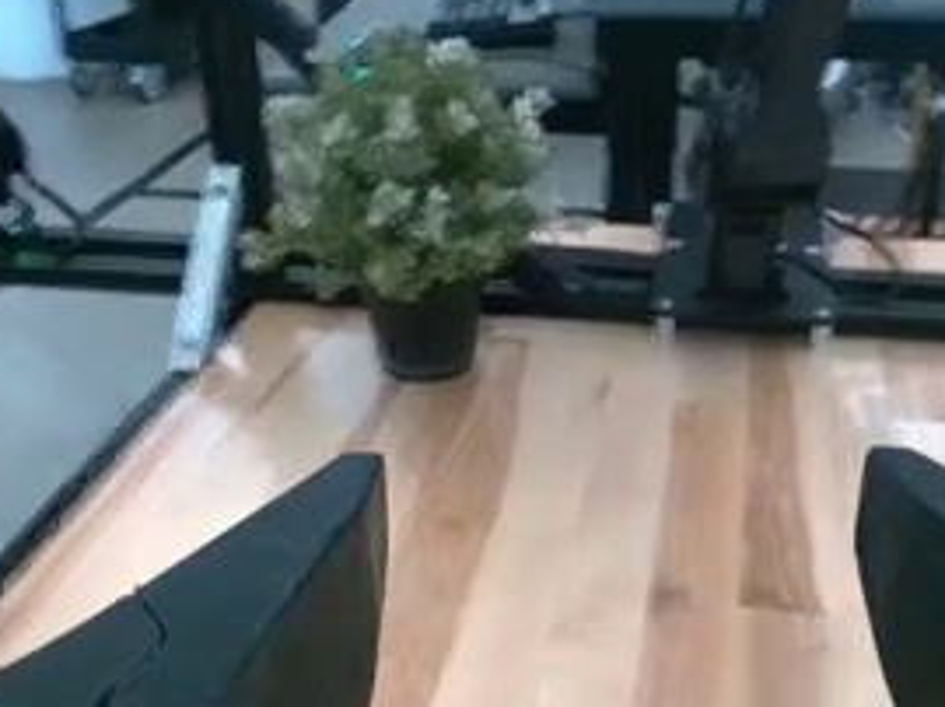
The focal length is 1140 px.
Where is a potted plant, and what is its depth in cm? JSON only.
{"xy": [411, 155], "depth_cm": 64.3}
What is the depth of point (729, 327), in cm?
80.1
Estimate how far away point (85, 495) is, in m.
0.647
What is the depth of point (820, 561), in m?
0.581
